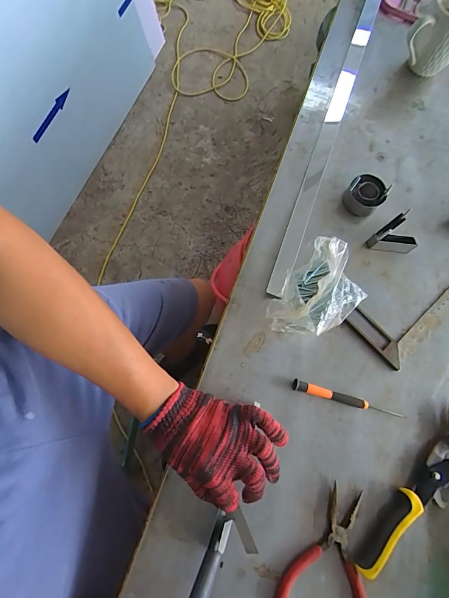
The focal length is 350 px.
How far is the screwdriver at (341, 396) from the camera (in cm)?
44.7
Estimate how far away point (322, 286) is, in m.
0.412
